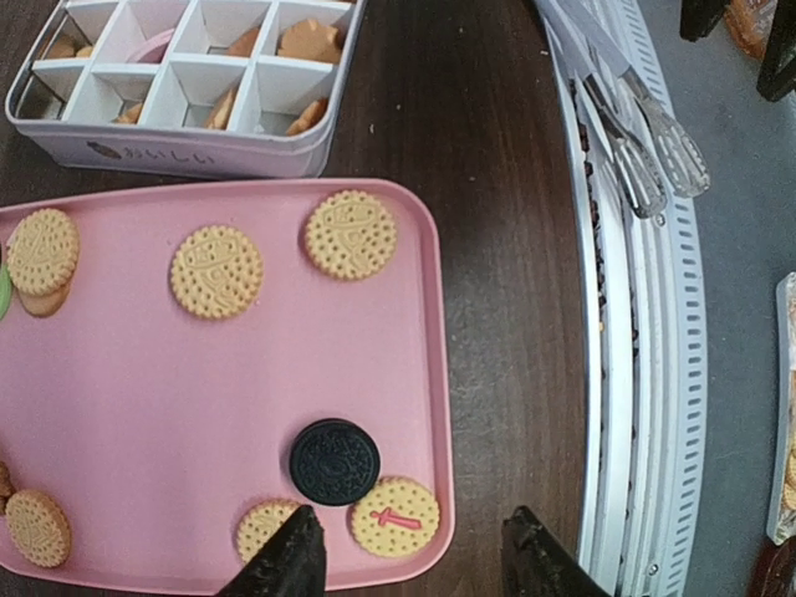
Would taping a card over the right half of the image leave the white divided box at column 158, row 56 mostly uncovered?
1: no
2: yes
2
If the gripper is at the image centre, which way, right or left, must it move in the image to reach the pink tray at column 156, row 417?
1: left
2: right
1
